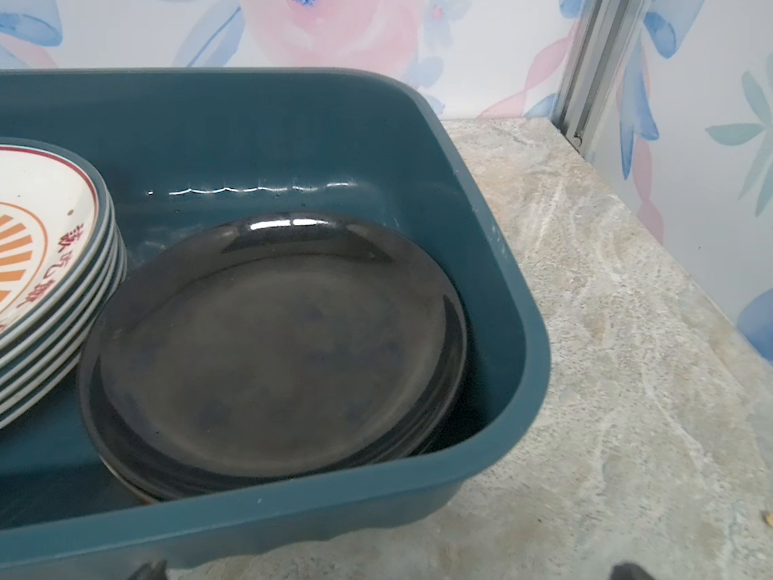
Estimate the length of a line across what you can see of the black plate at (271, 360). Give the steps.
True size ≈ 15.4 cm
Opposite edges: (79, 381), (463, 313)
Apparent size = √((463 − 79)² + (381 − 313)²) = 390 px
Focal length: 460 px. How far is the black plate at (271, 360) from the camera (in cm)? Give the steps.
Distance = focal length × true size ÷ apparent size = 460 × 15.4 ÷ 390 = 18.2 cm
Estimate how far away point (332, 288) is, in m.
0.224
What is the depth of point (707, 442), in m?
0.214
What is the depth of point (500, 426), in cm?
12.7
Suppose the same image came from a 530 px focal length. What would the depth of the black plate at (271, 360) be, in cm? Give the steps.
Distance = focal length × true size ÷ apparent size = 530 × 15.4 ÷ 390 = 20.9 cm
